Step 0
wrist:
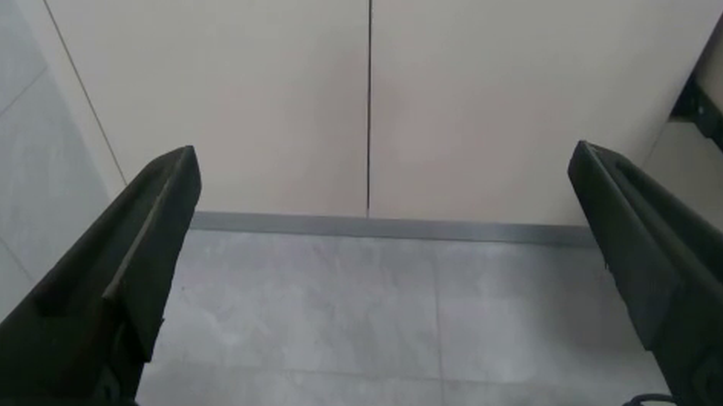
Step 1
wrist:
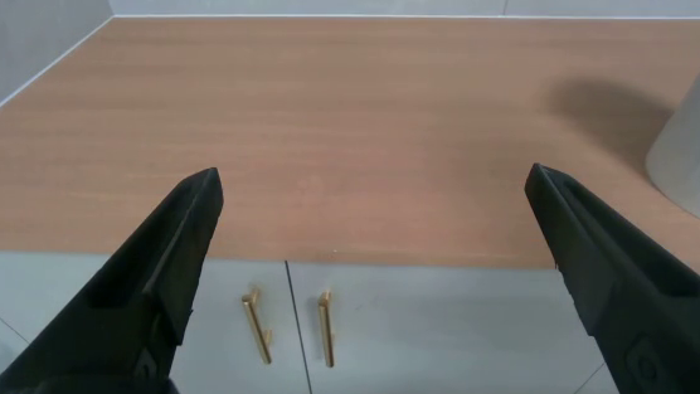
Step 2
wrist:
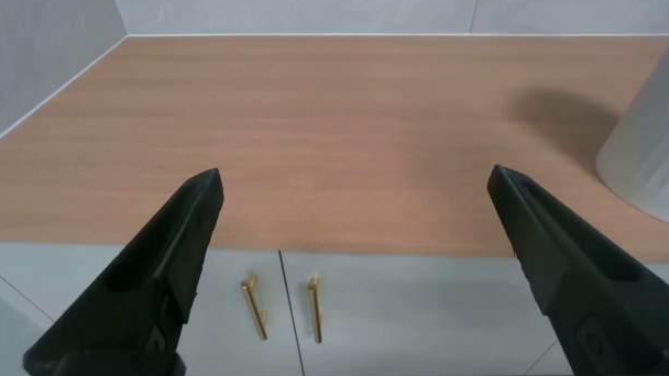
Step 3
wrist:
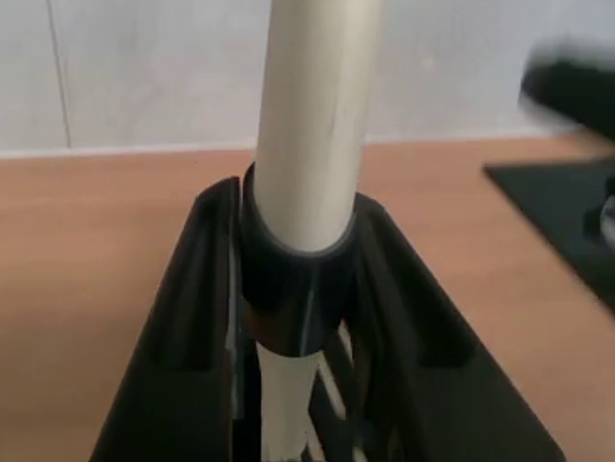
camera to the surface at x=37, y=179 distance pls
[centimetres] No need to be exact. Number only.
57

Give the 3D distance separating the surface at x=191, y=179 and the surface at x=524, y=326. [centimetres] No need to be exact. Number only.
38

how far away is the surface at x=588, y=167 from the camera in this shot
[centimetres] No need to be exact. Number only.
85

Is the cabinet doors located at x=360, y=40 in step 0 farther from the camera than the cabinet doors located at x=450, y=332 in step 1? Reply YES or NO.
YES

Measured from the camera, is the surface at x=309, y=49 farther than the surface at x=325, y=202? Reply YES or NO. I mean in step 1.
YES

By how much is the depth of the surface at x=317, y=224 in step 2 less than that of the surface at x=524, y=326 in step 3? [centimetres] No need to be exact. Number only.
17

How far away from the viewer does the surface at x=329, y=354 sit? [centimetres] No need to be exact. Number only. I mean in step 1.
52

